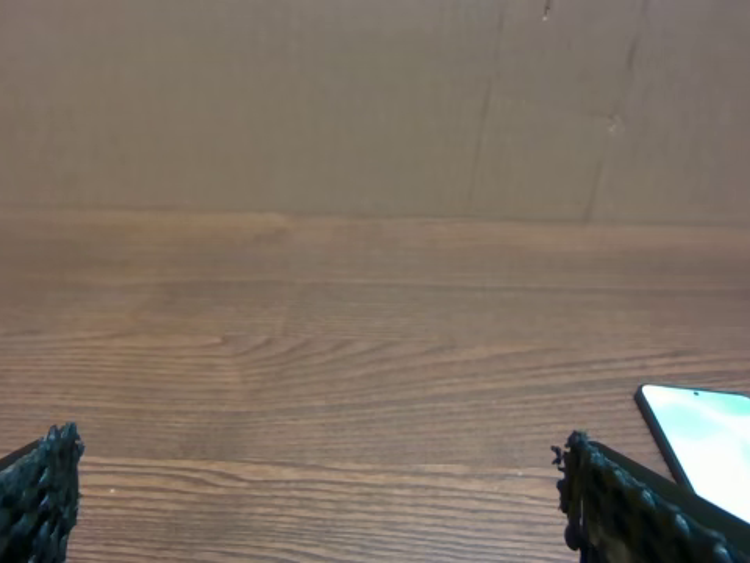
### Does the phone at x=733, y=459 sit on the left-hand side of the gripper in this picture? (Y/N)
N

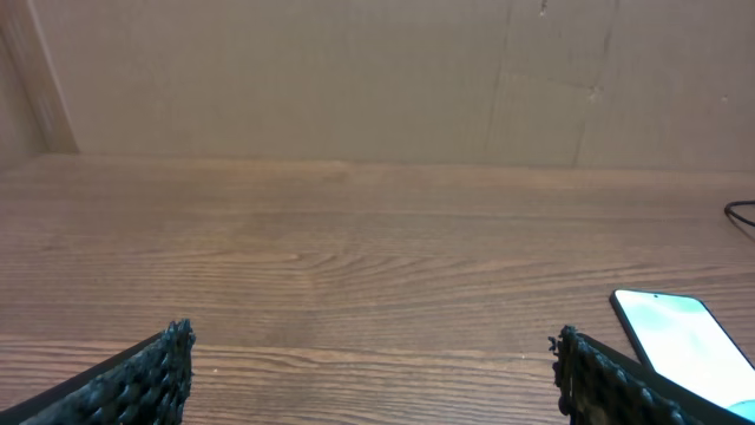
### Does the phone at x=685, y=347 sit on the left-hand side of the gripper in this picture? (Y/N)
N

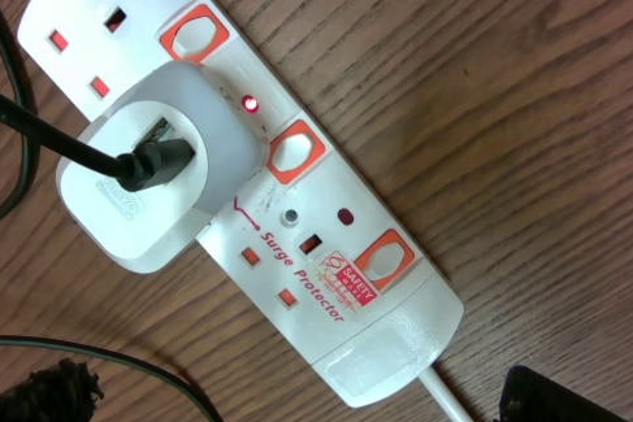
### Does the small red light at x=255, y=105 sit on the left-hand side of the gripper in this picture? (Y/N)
Y

